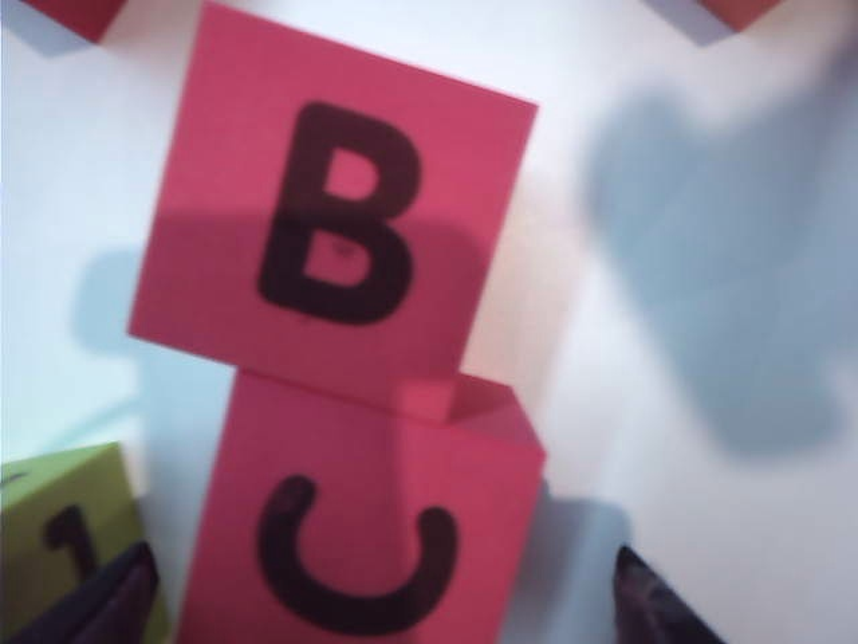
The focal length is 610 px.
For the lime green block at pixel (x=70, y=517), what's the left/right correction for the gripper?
Left 6.7 cm

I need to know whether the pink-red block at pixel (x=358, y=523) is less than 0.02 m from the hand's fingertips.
Yes

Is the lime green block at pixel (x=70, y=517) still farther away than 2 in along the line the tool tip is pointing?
No

